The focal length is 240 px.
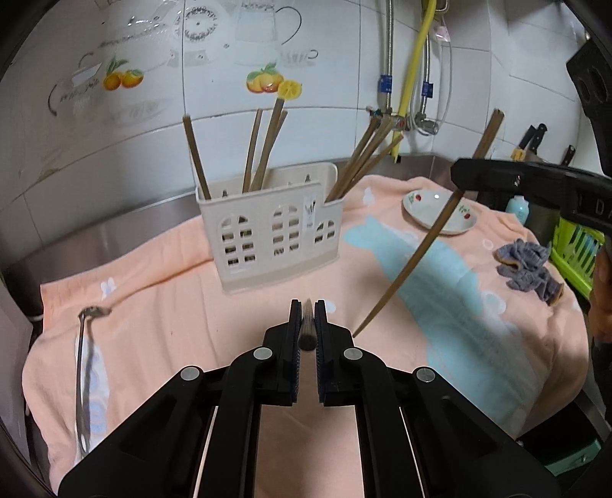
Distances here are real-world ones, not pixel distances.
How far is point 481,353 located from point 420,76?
1.895 feet

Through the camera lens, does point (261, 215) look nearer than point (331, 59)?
Yes

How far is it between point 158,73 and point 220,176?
0.21 meters

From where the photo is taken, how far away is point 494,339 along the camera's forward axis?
0.771 feet

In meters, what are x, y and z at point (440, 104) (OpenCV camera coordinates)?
(0.386, -0.418, 0.516)

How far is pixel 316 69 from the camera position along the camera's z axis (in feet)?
1.08

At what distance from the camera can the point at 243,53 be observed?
26.0 cm

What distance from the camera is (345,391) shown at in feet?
0.22

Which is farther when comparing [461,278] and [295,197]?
[461,278]

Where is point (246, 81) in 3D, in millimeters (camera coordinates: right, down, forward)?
(-96, -259, 292)

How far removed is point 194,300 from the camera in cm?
29.7

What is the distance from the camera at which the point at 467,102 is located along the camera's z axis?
0.43 meters

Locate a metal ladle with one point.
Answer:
(80, 368)

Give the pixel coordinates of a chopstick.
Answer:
(306, 326)

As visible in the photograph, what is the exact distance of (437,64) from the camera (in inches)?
17.15

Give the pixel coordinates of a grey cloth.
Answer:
[529,268]

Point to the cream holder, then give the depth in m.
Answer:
(269,233), 0.287 m

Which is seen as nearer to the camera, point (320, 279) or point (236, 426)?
point (236, 426)

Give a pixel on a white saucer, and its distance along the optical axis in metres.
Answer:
(426,208), 0.518 metres

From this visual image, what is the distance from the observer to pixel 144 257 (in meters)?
0.30

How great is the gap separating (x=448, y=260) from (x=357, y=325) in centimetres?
23.0

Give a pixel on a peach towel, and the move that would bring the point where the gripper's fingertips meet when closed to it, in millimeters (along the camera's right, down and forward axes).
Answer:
(160, 306), offset (-209, 48, 149)

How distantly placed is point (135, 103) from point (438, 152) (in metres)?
0.75
